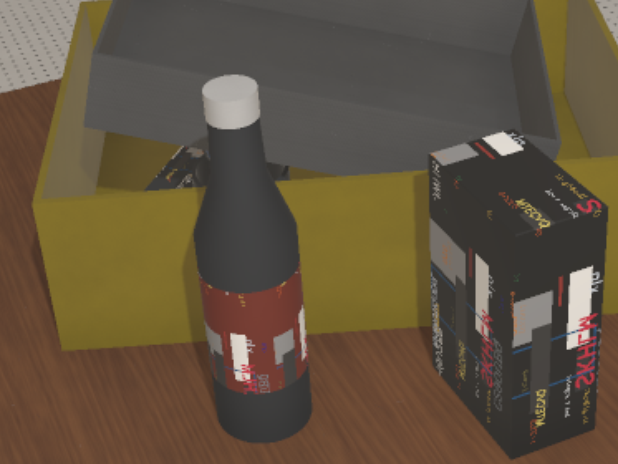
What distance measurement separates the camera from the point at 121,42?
3.242 ft

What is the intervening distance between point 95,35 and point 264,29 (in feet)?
0.52

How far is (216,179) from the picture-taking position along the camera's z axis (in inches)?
29.85

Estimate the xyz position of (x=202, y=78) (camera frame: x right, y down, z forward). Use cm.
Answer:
(-6.7, -9.8, 87.0)

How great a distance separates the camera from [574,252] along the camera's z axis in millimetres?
753

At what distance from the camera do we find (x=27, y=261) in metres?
1.02

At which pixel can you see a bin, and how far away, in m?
(317,50), 1.034 m

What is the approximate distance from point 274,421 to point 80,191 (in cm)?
27.4

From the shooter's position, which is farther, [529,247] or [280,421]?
[280,421]

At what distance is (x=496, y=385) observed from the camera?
31.81 inches

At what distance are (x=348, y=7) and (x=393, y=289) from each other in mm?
267

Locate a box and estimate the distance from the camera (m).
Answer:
[516, 289], 0.749 m

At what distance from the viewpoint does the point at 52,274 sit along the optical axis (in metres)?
0.89

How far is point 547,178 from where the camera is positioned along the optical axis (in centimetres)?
77.1

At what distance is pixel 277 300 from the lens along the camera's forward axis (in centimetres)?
78.8

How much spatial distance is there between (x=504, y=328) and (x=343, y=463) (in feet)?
0.43

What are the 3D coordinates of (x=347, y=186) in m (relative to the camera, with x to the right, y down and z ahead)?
(0.024, -0.029, 0.862)
